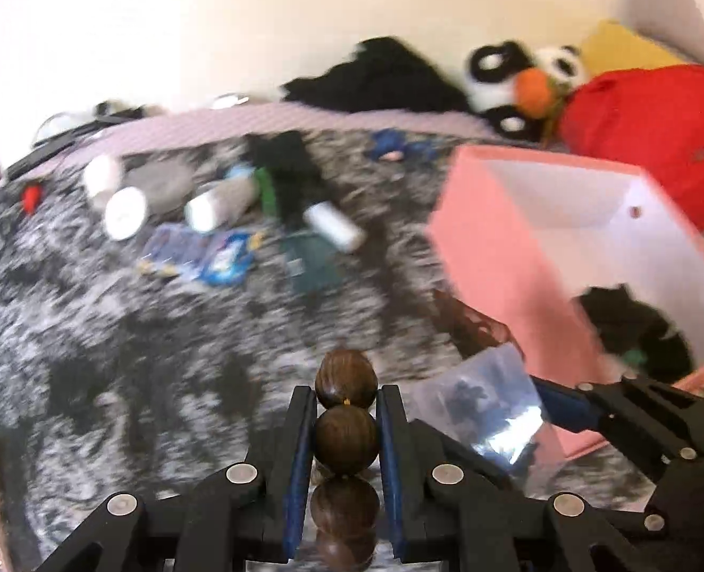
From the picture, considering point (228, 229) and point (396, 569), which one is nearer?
point (396, 569)

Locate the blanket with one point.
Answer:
[85, 337]

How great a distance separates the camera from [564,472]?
0.848 feet

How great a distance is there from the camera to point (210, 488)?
6.2 centimetres

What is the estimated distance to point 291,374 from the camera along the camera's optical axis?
292 mm

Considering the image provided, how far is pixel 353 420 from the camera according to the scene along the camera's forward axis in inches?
3.75

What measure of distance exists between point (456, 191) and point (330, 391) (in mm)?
283

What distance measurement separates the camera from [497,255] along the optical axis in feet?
0.947

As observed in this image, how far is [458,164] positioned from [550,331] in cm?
18.4

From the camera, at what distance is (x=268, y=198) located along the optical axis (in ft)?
1.288

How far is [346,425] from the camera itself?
0.307 ft

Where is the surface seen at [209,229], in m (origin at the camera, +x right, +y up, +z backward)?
(-0.164, 0.065, -0.363)

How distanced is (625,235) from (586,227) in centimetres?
8.2

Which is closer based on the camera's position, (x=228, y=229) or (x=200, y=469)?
(x=200, y=469)

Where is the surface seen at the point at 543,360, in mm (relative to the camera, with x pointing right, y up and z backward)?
(159, -61, -245)

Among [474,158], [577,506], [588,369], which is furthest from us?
[474,158]

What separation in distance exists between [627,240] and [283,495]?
60.7 cm

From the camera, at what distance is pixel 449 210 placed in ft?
1.140
